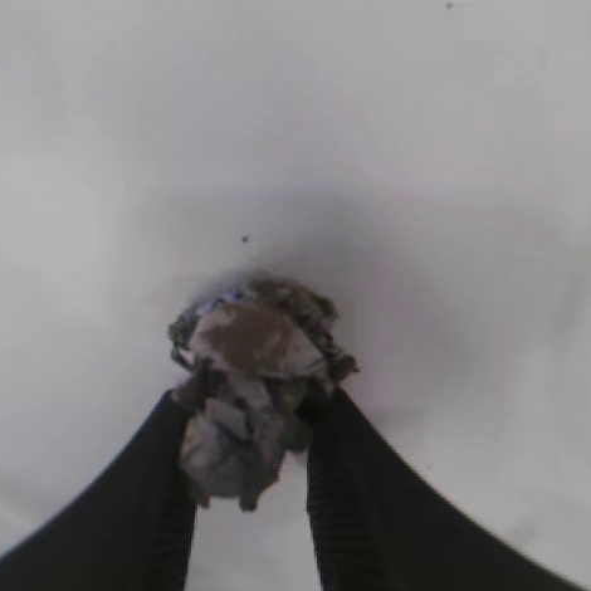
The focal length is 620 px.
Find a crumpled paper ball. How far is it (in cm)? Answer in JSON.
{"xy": [250, 377], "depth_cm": 9.6}
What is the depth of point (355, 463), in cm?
8.8
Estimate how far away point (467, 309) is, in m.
0.117
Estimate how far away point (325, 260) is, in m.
0.114
